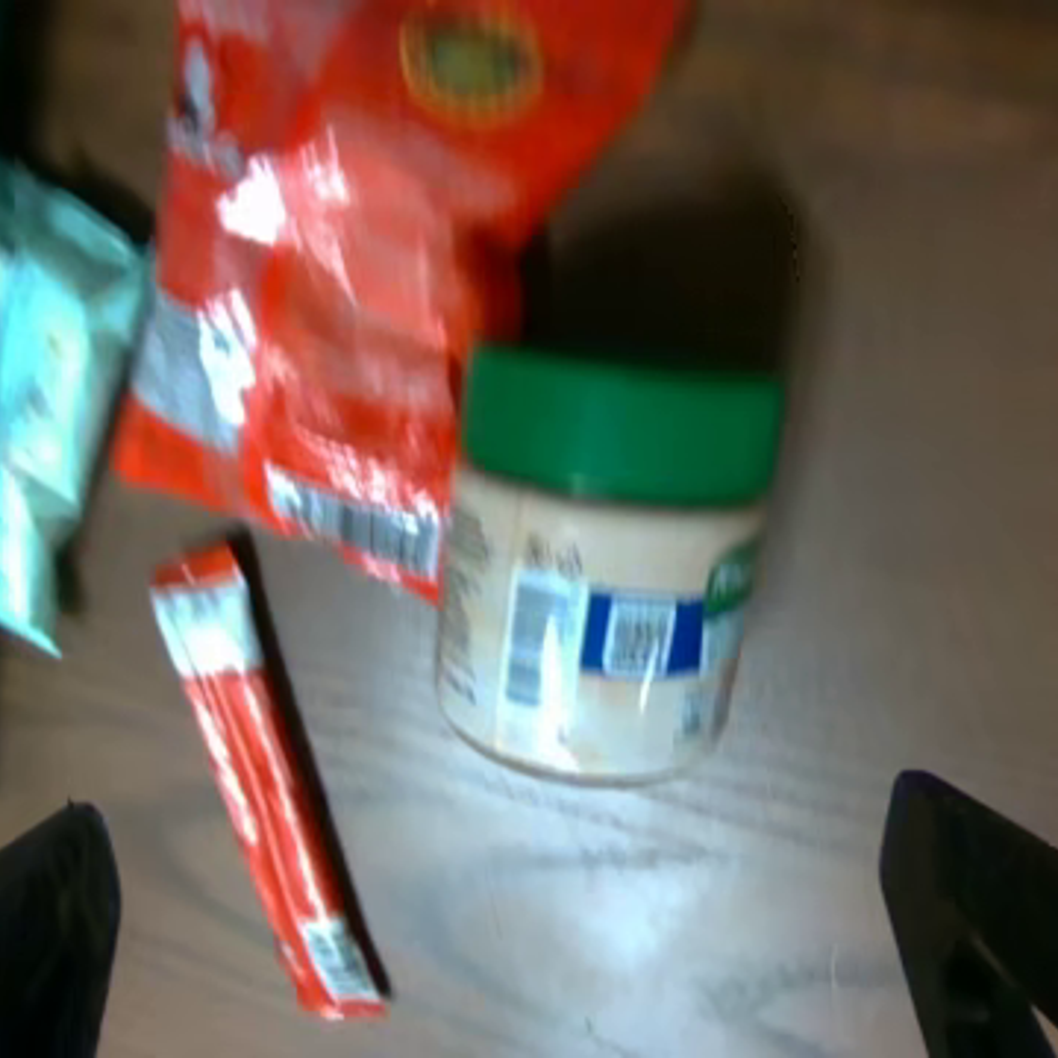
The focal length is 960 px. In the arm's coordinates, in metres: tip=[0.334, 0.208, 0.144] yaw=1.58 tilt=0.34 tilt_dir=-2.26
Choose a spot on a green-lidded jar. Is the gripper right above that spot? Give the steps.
Green-lidded jar: at (603, 574)
Spot straight below the gripper: (602, 617)
Error right in the image: about 0.000 m
Error up in the image: about 0.008 m
Image right, in the arm's axes = (cos(yaw), sin(yaw)) = (cos(1.58), sin(1.58)) = (-0.009, 1.000)
Image up, in the arm's axes = (-sin(yaw), cos(yaw)) = (-1.000, -0.009)
Move = error right * image right + error up * image up = 0.000 * (-0.009, 1.000) + 0.008 * (-1.000, -0.009) = (-0.008, 0.000) m
Goal = tip + move = (0.334, 0.208) + (-0.008, 0.000) = (0.326, 0.208) m
Length of the move = sqrt((-0.008)^2 + 0.000^2) = 0.008 m
Lined up (within 0.02 m)? 0.008 < 0.02, so yes
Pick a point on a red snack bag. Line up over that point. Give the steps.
Red snack bag: at (342, 295)
Spot straight below the gripper: (602, 617)
Error right in the image: about -0.061 m
Error up in the image: about 0.060 m
Image right, in the arm's axes = (cos(yaw), sin(yaw)) = (cos(1.58), sin(1.58)) = (-0.009, 1.000)
Image up, in the arm's axes = (-sin(yaw), cos(yaw)) = (-1.000, -0.009)
Move = error right * image right + error up * image up = -0.061 * (-0.009, 1.000) + 0.060 * (-1.000, -0.009) = (-0.059, -0.062) m
Goal = tip + move = (0.334, 0.208) + (-0.059, -0.062) = (0.275, 0.146) m
Length of the move = sqrt((-0.059)^2 + (-0.062)^2) = 0.086 m
Lined up before moving (within 0.02 m)? 0.086 >= 0.02, so no
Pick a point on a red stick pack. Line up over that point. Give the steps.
Red stick pack: at (265, 777)
Spot straight below the gripper: (602, 617)
Error right in the image: about -0.106 m
Error up in the image: about -0.076 m
Image right, in the arm's axes = (cos(yaw), sin(yaw)) = (cos(1.58), sin(1.58)) = (-0.009, 1.000)
Image up, in the arm's axes = (-sin(yaw), cos(yaw)) = (-1.000, -0.009)
Move = error right * image right + error up * image up = -0.106 * (-0.009, 1.000) + (-0.076) * (-1.000, -0.009) = (0.077, -0.105) m
Goal = tip + move = (0.334, 0.208) + (0.077, -0.105) = (0.411, 0.103) m
Length of the move = sqrt(0.077^2 + (-0.105)^2) = 0.130 m
Lined up before moving (within 0.02 m)? 0.130 >= 0.02, so no
